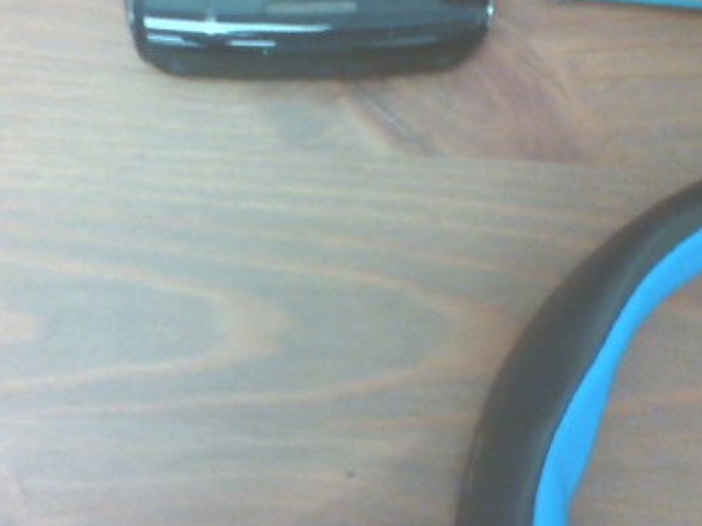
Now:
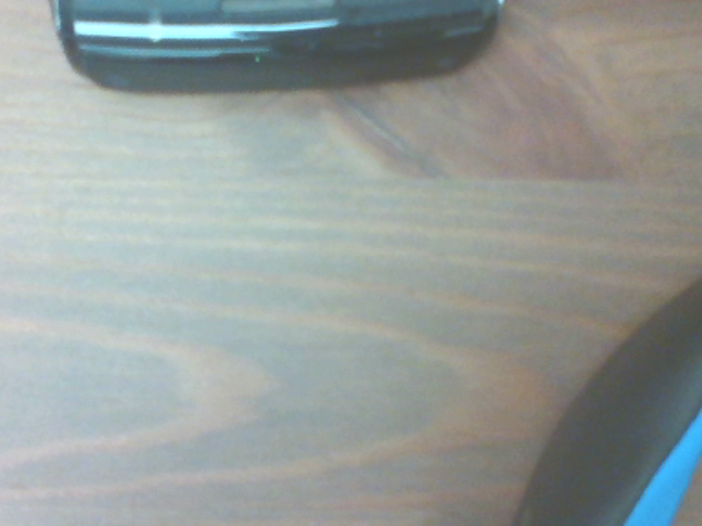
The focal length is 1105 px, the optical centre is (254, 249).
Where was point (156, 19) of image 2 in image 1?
[211, 17]
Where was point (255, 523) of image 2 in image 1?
[275, 439]
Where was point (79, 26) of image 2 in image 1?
[148, 21]
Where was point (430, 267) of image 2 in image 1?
[427, 230]
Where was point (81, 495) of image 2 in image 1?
[130, 412]
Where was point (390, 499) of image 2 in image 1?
[389, 422]
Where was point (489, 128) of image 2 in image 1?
[477, 118]
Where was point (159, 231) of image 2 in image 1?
[202, 193]
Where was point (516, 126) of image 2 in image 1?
[499, 117]
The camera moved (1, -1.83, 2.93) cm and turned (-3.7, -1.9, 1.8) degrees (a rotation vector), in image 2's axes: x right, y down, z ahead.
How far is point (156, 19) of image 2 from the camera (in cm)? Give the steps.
In image 1: (211, 17)
Lens distortion: small
Without the rotation = (211, 17) rotated by (3.7, 1.9, -1.8) degrees = (239, -57)
Shift in x = 239 - 156 = 83 px
Pixels from centre = 239 - 254 = -15 px
Depth = (focal length * move right - pixels from centre * move ahead) / shift = (1105 * 1 - (-15) * 2.93) / 83 = (1105 - (-43.95)) / 83 = 1148.95 / 83 = 13.8 cm
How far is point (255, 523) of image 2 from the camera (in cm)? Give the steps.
In image 1: (275, 439)
Lens distortion: small
Without the rotation = (275, 439) rotated by (3.7, 1.9, -1.8) degrees = (316, 365)
Shift in y = 365 - 523 = -158 px
Pixels from centre = 365 - 249 = 116 px
Depth = (focal length * move down - pixels from centre * move ahead) / shift = (1105 * (-1.83) - 116 * 2.93) / (-158) = (-2022.15 - 339.88) / (-158) = -2362.03 / (-158) = 14.9 cm
